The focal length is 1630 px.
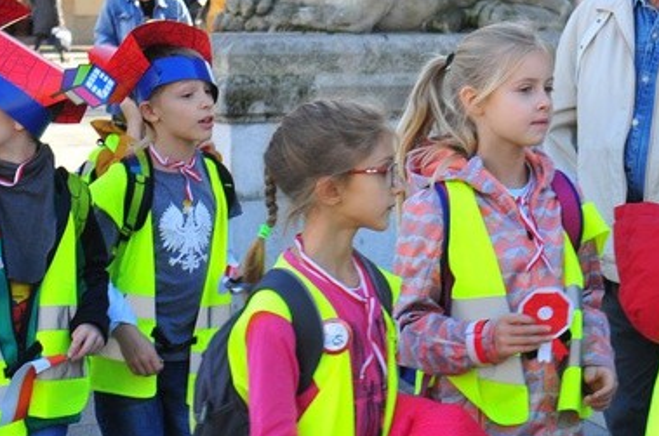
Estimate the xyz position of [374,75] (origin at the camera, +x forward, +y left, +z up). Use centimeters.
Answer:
(745, -21, 65)

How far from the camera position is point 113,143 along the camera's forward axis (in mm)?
4846

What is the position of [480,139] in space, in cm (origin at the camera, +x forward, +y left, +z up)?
(374, -35, 18)

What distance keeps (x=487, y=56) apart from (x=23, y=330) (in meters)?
1.45

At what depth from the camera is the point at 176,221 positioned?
182 inches

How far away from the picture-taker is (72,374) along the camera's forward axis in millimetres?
4301

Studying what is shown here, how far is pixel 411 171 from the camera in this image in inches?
147

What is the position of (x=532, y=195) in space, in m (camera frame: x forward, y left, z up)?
(3.73, -0.47, 0.05)

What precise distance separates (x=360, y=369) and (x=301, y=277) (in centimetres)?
22

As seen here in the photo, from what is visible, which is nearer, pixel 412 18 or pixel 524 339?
pixel 524 339

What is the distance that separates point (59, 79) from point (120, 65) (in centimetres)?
28

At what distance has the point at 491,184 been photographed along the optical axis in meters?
3.62

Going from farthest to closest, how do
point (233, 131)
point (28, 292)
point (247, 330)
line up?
point (233, 131) > point (28, 292) > point (247, 330)

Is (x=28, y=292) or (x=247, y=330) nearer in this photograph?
(x=247, y=330)

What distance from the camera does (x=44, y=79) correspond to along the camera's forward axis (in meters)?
4.25

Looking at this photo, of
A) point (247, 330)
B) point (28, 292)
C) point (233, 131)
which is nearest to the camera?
point (247, 330)

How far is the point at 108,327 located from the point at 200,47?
93cm

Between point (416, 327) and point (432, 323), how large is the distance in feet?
0.11

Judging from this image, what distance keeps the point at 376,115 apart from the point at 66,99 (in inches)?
49.1

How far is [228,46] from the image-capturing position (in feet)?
23.7

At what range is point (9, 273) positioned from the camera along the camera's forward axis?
4218 millimetres

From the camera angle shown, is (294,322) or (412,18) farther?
(412,18)

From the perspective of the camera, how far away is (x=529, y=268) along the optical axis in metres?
3.61
